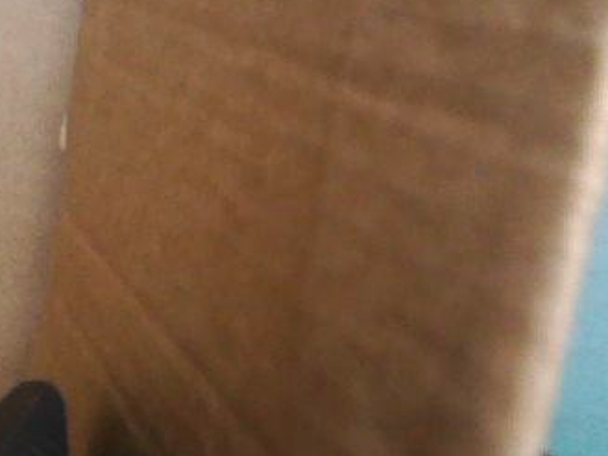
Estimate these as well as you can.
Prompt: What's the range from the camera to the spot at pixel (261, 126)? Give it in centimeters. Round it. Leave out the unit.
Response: 9

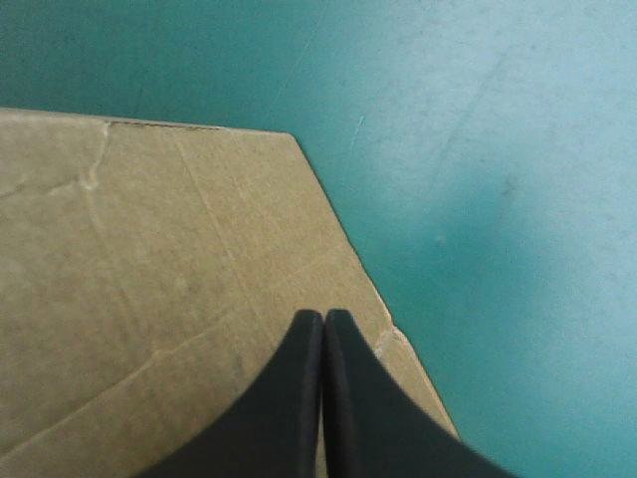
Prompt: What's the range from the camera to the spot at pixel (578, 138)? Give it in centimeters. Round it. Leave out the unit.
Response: 20

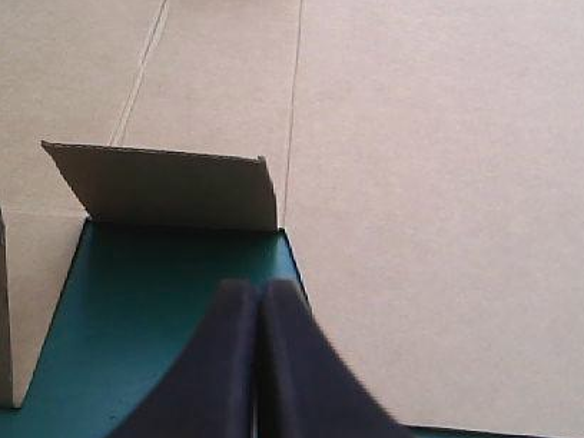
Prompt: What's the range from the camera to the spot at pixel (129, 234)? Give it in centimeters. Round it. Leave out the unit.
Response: 35

